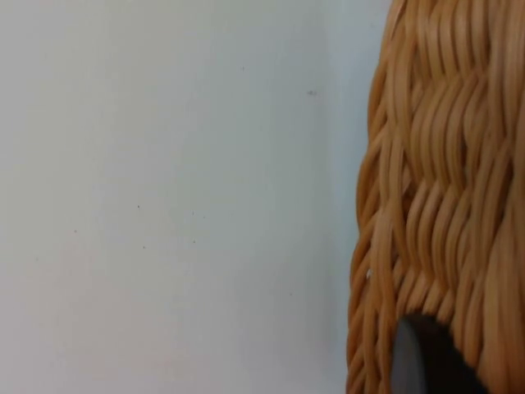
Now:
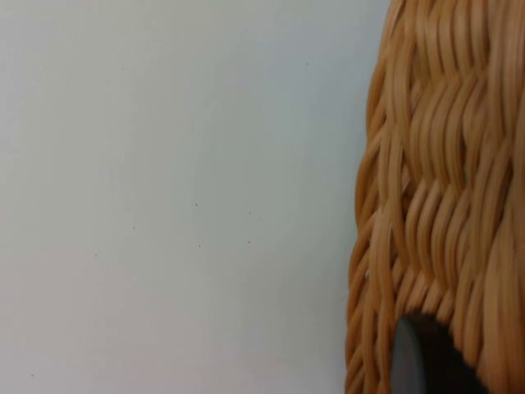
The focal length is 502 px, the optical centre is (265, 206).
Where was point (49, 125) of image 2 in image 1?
out of view
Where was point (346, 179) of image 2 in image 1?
[291, 175]
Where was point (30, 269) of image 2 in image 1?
out of view
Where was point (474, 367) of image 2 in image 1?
on the gripper
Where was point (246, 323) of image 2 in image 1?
[197, 319]
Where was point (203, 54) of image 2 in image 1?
[141, 58]
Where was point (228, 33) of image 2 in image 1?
[165, 37]
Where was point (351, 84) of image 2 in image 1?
[291, 85]
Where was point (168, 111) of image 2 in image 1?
[108, 113]
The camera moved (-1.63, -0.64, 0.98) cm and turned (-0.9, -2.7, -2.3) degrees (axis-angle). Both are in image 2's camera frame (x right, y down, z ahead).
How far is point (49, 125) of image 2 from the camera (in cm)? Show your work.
In image 1: out of view, so can't triangulate
Estimated depth: about 21.0 cm
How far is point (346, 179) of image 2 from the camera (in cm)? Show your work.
In image 1: (291, 175)
Lens distortion: small
Without the rotation = (291, 175) rotated by (0.9, 2.7, 2.3) degrees = (316, 169)
Parallax in x = 316 - 346 = -30 px
Pixels from centre = 316 - 265 = 51 px
Depth = (focal length * move right - pixels from centre * move ahead) / parallax = (502 * (-1.63) - 51 * 0.98) / (-30) = (-818.26 - 49.98) / (-30) = -868.24 / (-30) = 28.9 cm
